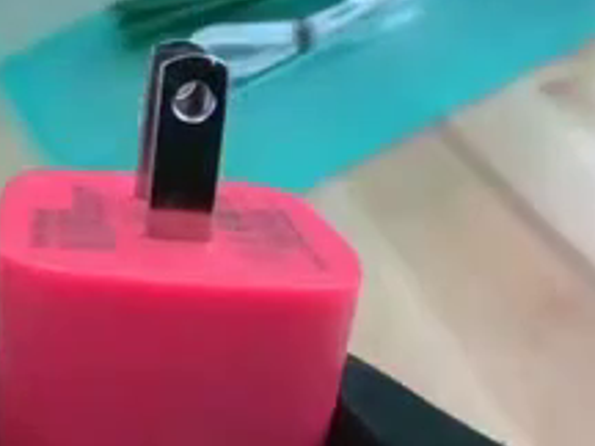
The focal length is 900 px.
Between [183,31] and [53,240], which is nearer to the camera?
[53,240]

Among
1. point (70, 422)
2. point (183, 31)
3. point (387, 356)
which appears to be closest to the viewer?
point (70, 422)

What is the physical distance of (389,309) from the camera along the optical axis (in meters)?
0.317

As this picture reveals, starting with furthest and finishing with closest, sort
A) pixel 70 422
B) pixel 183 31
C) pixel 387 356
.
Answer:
pixel 183 31 > pixel 387 356 > pixel 70 422

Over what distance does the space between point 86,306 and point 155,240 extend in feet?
0.037

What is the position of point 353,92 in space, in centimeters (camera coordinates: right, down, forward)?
(1.8, -4.6, 33.3)

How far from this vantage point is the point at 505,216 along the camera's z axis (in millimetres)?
340

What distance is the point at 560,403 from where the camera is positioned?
292 millimetres

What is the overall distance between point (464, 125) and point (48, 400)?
309 millimetres

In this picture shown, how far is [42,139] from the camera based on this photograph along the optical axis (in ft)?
1.273

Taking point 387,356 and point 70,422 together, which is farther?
point 387,356

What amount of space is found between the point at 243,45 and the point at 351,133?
7.1 centimetres

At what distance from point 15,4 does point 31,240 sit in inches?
14.57

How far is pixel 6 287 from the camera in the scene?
78mm

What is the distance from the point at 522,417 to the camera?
0.290m

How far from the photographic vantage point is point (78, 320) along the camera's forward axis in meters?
0.079

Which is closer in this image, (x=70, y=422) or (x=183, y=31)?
(x=70, y=422)

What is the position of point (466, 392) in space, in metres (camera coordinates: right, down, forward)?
(0.049, 0.052, 0.295)

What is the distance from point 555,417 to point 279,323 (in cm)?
22.4

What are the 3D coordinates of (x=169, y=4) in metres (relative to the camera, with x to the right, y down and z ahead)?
(-0.059, -0.101, 0.412)

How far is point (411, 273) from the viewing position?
0.326 meters

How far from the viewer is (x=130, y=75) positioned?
0.411m

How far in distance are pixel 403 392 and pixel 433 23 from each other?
0.251m
